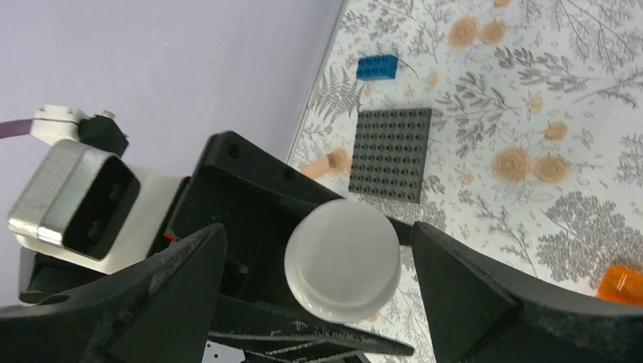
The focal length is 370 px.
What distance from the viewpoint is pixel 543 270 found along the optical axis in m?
0.381

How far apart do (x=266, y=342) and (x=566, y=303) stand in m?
0.156

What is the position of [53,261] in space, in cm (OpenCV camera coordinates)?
(-14.8, 4.5, 20.4)

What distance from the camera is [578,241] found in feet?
1.180

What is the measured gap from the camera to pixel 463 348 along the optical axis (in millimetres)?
96

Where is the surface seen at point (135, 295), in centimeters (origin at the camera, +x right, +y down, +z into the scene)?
(-4.0, 2.4, 7.9)

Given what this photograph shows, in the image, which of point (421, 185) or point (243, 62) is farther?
point (243, 62)

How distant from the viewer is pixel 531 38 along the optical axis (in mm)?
409

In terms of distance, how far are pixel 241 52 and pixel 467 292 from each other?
652 mm

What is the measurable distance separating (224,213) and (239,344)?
0.068m

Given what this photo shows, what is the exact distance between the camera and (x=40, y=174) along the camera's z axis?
0.471ft

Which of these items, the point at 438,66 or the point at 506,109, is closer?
the point at 506,109

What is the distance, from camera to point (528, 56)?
1.343 ft

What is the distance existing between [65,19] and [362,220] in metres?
0.567

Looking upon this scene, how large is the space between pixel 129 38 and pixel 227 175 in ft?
1.592

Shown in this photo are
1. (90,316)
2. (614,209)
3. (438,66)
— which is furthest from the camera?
(438,66)

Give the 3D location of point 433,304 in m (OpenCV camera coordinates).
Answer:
(0.037, 0.040, 0.122)

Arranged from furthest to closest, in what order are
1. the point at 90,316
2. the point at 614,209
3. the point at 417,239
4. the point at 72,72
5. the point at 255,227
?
the point at 72,72 > the point at 614,209 > the point at 255,227 > the point at 417,239 > the point at 90,316

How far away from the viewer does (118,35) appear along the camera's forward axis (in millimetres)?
549

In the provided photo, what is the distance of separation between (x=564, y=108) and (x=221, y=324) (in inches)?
15.20

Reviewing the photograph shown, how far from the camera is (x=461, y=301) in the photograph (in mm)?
98

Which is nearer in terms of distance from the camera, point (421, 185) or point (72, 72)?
point (421, 185)

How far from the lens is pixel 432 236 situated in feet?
0.407
